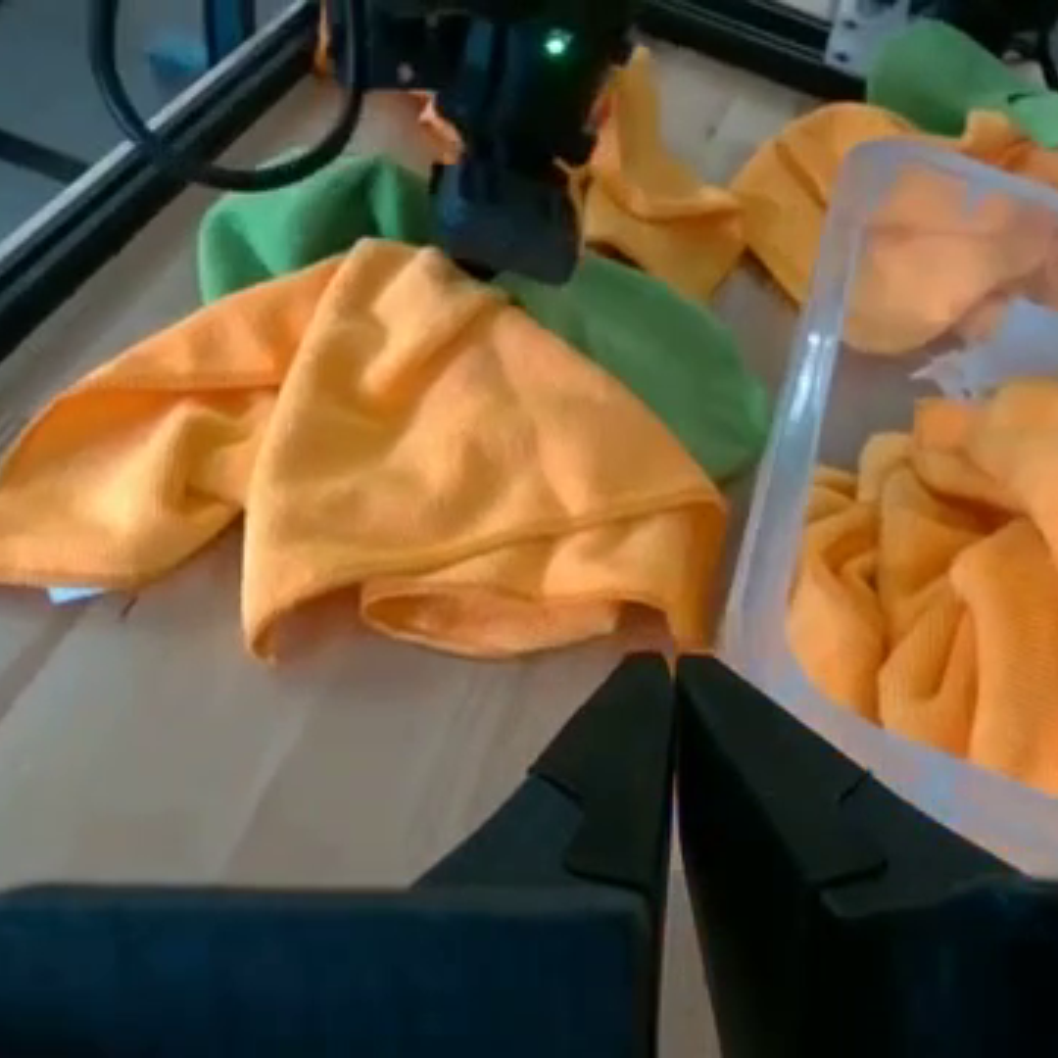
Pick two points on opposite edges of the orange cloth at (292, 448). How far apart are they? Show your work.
Physical size ~ 25.6 cm
Edges: (16, 448), (680, 448)
Size in pixels = 680 - 16 = 664 px
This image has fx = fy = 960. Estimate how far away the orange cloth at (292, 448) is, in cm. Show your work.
Distance = focal length * physical size / size in pixels = 960 * 25.6 / 664 = 37.0 cm
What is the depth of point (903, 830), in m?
0.066
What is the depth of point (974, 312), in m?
0.379
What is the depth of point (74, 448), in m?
0.358
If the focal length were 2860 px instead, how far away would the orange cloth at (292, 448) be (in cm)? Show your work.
Distance = focal length * physical size / size in pixels = 2860 * 25.6 / 664 = 110.3 cm
